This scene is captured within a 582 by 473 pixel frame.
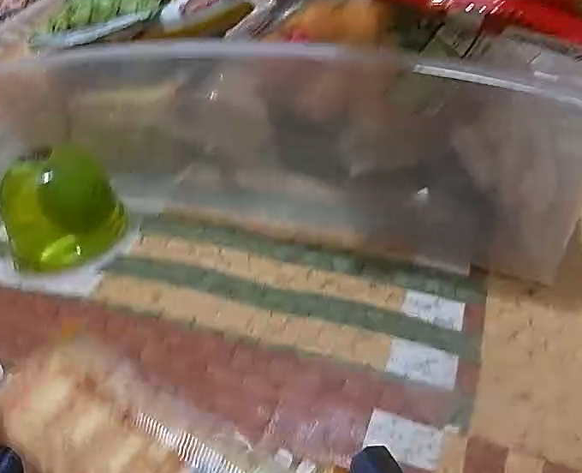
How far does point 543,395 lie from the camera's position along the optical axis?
5.11 inches

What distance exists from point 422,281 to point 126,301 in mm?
92

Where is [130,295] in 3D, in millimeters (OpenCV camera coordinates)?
(-51, 18, 162)

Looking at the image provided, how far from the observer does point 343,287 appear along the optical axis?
159mm

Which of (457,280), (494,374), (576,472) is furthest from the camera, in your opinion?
(457,280)

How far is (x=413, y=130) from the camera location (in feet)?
0.403

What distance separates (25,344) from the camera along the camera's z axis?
0.150 m

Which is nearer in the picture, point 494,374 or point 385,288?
point 494,374

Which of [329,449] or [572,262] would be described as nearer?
[329,449]

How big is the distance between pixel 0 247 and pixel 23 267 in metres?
0.028

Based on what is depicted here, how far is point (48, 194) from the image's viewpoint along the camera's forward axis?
0.532 ft

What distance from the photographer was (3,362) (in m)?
0.145

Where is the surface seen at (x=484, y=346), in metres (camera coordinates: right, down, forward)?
(0.056, 0.029, 0.142)

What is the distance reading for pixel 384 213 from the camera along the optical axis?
0.489 ft

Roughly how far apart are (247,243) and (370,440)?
0.261 feet

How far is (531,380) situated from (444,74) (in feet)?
0.274

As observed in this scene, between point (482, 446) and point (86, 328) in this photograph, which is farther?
point (86, 328)

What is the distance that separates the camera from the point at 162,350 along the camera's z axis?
0.144 meters

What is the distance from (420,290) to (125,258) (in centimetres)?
9.8

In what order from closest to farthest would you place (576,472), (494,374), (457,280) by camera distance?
(576,472) → (494,374) → (457,280)

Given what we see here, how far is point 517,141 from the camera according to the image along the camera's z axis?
11.2 centimetres

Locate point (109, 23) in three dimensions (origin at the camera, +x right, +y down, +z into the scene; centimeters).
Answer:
(-6.0, -7.8, 17.1)

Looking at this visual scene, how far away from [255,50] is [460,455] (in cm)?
10.8
